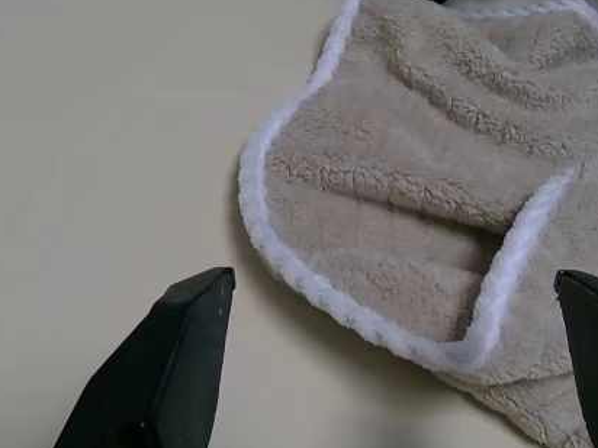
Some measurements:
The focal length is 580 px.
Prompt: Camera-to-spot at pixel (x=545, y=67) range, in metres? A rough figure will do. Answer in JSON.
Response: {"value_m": 0.33}

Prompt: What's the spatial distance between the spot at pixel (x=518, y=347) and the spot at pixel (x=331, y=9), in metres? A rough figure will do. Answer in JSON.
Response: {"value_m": 0.24}

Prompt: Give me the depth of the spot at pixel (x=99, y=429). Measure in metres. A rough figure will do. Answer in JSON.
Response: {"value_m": 0.07}

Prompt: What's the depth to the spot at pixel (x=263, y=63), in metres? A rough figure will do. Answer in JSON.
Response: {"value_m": 0.30}

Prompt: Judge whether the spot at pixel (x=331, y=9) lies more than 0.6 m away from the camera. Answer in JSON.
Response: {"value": false}

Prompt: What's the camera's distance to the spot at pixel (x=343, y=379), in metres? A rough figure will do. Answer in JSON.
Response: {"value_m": 0.19}

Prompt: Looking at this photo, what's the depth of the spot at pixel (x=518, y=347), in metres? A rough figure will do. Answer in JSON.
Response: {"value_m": 0.17}

